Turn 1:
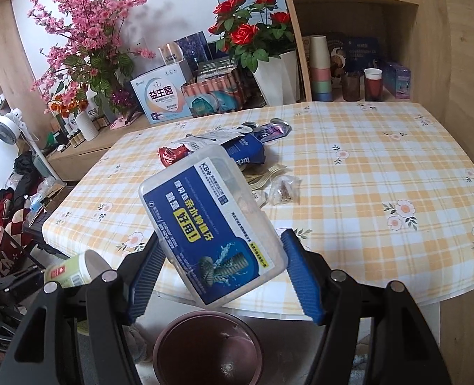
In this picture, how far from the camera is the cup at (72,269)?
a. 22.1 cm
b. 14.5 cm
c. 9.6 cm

b

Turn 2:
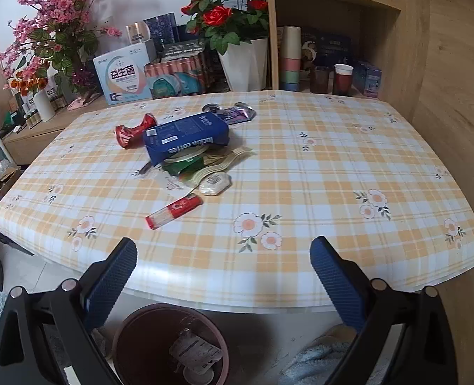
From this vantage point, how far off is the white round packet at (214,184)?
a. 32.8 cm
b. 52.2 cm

a

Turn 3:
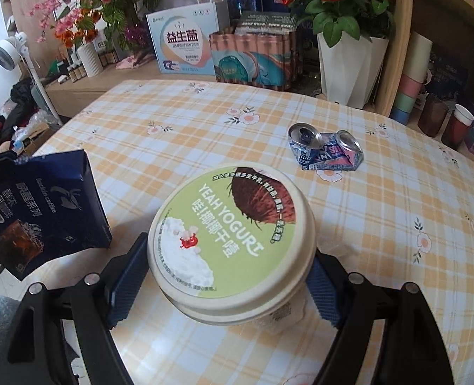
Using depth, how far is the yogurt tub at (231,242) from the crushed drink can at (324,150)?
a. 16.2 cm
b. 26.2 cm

b

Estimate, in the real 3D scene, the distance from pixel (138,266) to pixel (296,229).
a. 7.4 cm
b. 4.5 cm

a

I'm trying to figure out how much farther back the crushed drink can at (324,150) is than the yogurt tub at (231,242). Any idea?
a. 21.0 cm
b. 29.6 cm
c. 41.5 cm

a

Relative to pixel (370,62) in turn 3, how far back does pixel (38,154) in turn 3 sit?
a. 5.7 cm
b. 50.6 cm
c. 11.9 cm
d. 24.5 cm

a

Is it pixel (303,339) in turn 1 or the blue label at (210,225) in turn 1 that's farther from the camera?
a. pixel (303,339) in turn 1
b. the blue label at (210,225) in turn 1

a

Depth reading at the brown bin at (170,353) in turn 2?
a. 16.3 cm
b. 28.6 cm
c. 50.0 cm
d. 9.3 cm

c

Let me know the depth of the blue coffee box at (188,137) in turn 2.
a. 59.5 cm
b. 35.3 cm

b

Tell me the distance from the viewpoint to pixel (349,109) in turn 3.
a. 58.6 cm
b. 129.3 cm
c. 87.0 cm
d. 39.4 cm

d

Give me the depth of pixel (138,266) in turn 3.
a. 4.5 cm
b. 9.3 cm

b

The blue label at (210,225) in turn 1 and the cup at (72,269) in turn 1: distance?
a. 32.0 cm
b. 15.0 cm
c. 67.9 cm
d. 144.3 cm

b

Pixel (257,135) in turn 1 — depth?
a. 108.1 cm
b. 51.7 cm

b

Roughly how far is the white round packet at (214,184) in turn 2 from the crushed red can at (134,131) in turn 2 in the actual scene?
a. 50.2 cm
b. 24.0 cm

b

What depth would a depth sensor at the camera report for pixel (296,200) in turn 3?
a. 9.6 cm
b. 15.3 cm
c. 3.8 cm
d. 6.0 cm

a

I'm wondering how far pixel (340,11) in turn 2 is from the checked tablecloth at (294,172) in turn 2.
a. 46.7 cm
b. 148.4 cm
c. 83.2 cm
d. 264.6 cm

c

